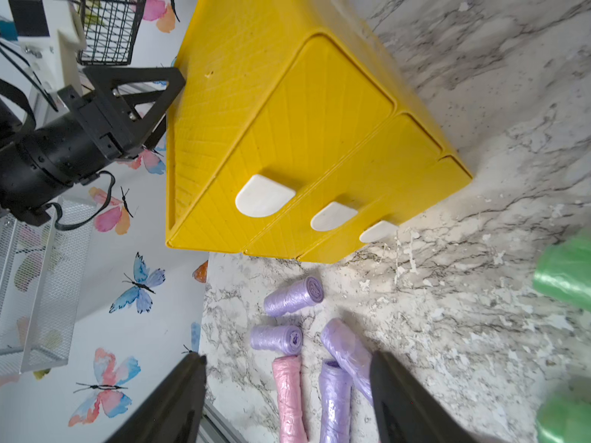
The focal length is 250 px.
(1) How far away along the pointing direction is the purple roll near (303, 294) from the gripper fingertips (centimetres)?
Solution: about 20.9 cm
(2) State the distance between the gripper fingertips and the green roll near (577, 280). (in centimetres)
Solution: about 20.5 cm
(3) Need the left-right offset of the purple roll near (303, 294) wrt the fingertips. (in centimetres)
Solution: right 2.8 cm
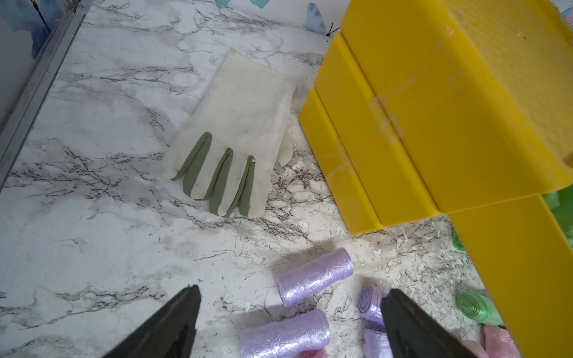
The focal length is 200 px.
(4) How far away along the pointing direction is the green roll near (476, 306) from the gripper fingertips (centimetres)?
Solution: about 12.3 cm
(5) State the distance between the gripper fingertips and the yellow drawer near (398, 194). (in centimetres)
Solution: about 15.8 cm
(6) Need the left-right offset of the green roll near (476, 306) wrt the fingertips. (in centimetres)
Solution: right 27.5 cm
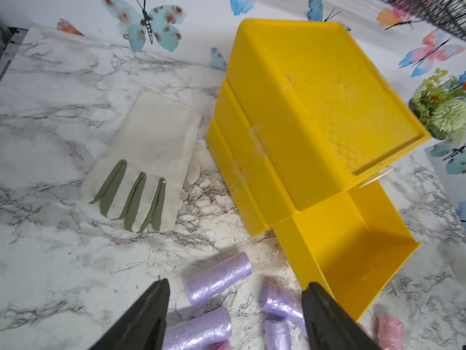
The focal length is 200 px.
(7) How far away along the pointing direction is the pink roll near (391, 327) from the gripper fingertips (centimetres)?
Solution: about 13.6 cm
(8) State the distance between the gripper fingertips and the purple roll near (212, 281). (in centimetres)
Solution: about 20.9 cm
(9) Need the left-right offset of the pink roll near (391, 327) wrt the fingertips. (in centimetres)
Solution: right 28.0 cm
